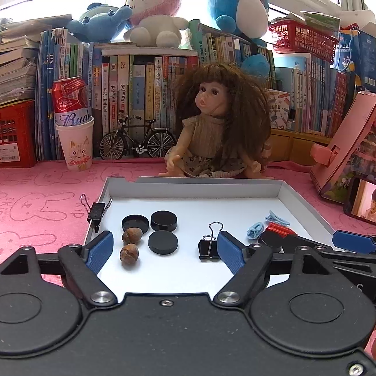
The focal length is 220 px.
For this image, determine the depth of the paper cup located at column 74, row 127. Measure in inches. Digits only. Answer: 14.1
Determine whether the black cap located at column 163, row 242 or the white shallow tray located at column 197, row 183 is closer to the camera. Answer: black cap
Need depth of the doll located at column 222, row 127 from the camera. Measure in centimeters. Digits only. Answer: 38.2
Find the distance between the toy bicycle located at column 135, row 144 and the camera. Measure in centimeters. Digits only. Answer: 47.4
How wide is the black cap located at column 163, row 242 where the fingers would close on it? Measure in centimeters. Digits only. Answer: 3.3
